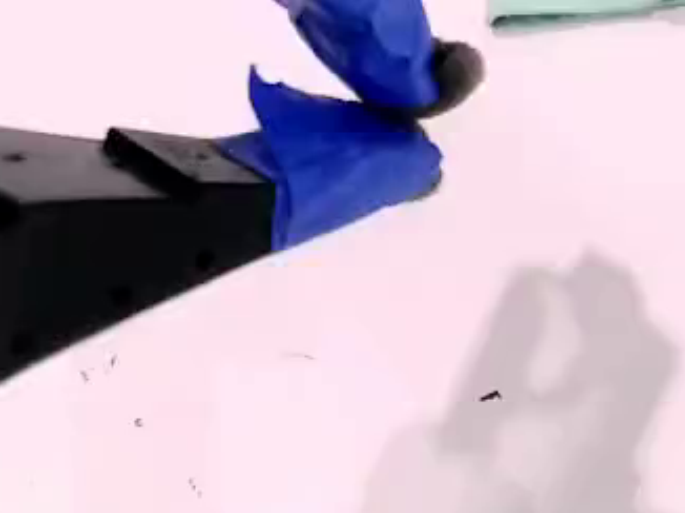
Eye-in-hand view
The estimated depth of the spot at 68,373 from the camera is 28.5 cm.
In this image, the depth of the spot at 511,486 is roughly 16.5 cm.
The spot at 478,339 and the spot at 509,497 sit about 3.3 cm from each other.
